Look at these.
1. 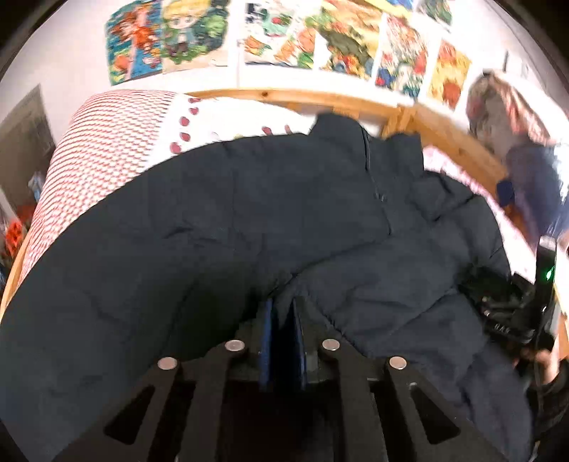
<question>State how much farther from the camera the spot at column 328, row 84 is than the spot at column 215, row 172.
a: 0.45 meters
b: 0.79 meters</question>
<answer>a</answer>
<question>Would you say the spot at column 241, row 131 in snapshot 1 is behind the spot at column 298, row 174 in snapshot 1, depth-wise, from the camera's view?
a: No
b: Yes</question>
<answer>b</answer>
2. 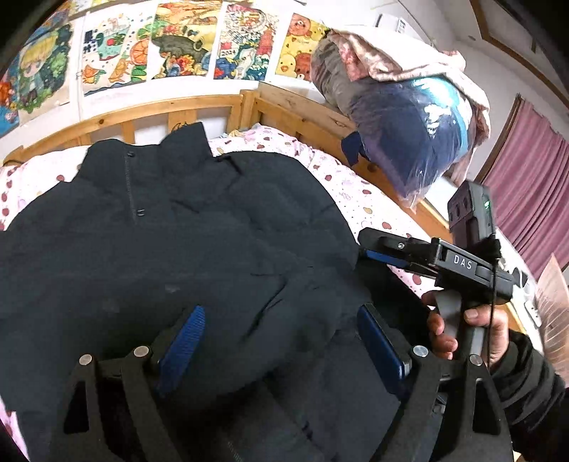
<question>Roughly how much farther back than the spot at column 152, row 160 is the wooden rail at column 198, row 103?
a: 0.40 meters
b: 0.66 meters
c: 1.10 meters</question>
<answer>a</answer>
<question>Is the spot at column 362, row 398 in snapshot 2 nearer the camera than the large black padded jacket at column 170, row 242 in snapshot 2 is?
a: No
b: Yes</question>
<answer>b</answer>
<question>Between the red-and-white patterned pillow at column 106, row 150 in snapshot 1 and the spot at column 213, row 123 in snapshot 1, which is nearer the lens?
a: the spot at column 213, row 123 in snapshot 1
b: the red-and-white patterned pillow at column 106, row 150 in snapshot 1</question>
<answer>b</answer>
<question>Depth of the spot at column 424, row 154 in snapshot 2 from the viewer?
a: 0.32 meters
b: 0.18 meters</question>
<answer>a</answer>
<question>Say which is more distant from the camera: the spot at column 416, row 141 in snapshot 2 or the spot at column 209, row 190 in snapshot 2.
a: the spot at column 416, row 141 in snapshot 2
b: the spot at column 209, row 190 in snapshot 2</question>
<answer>a</answer>
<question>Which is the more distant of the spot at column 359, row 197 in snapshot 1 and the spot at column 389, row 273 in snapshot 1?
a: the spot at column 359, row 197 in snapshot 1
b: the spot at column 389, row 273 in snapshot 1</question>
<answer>a</answer>
